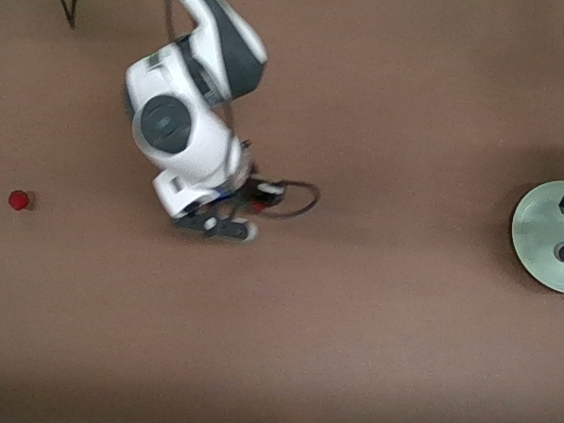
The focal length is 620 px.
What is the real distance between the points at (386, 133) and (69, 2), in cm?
67.3
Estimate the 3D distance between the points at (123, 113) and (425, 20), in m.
0.610
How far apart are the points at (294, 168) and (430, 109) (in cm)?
27.9
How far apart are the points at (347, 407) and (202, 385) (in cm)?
23.4
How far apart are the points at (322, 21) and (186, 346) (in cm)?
65.9
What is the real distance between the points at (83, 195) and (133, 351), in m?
0.288
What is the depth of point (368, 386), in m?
0.993
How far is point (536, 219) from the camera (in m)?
1.077
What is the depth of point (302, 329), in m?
1.020
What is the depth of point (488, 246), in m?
1.065
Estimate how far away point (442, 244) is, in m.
1.067
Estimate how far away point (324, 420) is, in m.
0.975
